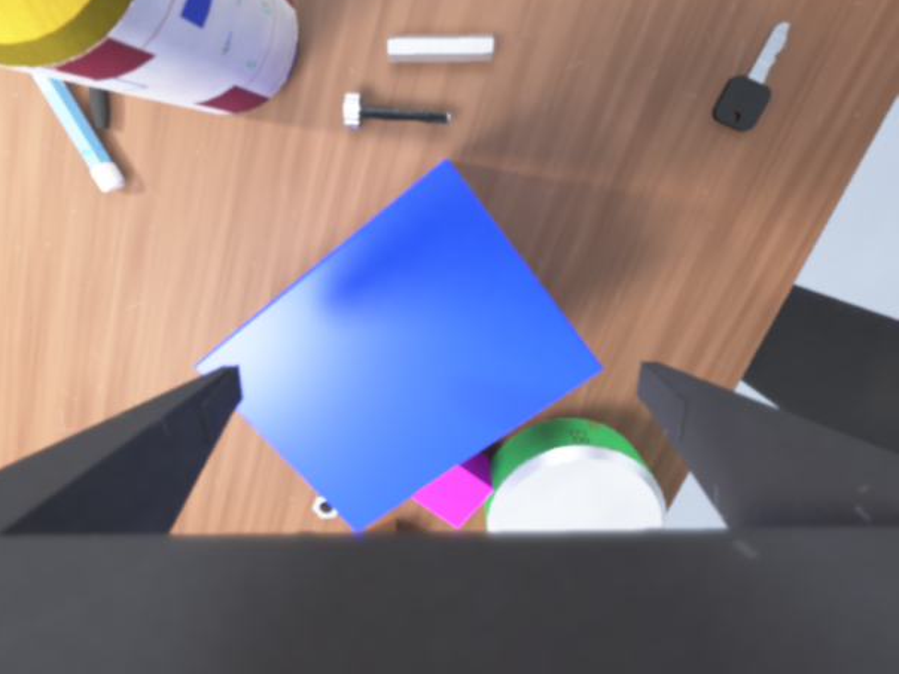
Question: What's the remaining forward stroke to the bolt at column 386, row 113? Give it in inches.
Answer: 4

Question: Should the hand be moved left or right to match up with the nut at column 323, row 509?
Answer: left

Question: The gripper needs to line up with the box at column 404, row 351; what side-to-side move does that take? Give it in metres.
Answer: 0.01 left

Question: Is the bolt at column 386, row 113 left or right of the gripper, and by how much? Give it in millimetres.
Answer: 19 left

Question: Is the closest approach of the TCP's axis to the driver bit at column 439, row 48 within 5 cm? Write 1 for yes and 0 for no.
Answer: 0

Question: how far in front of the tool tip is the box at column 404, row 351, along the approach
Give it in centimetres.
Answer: 4

